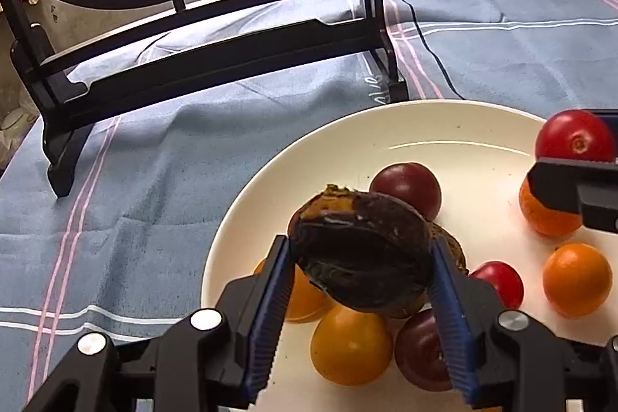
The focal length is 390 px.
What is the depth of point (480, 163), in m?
0.26
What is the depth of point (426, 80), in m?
0.36
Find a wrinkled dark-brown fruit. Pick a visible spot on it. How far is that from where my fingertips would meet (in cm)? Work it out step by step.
Where the fingertips would meet: pixel (357, 251), depth ~ 13.1 cm
Wrinkled dark-brown fruit: pixel (364, 260), depth ~ 9.8 cm
Forward = object depth - fingertip depth = 9.8 - 13.1 = -3.3 cm
Right of the fingertips ~ 0.2 cm
Down from the fingertips ~ -0.6 cm
Distance = sqrt(forward**2 + right**2 + down**2) = sqrt((-3.3)**2 + 0.2**2 + (-0.6)**2) = 3.4 cm
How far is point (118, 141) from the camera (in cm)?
33.8
